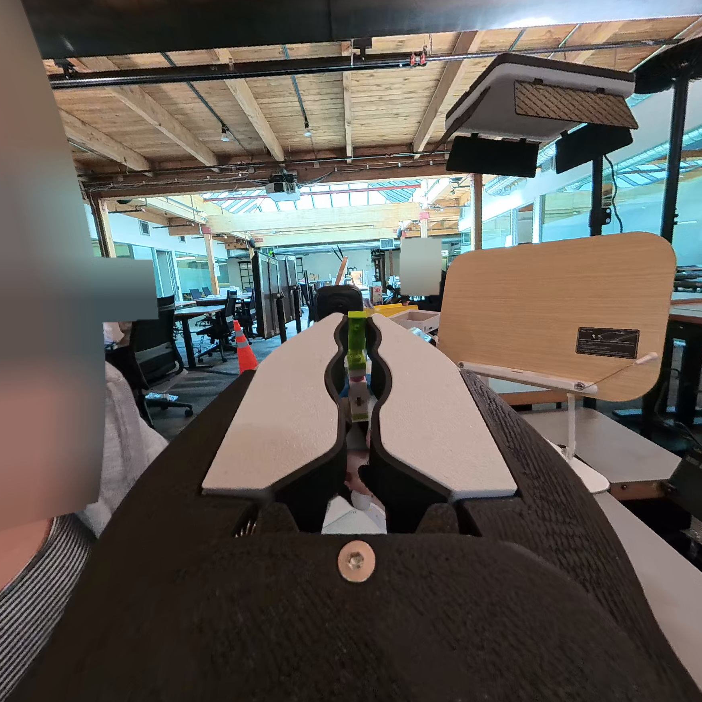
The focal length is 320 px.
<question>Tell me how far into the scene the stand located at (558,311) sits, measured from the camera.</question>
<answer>19.4 inches</answer>
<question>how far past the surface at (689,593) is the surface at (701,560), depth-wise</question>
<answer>3.6 inches</answer>
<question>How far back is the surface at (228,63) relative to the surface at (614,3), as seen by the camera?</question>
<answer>45.2 inches</answer>
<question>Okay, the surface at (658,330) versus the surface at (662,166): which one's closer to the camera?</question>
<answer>The surface at (658,330)</answer>
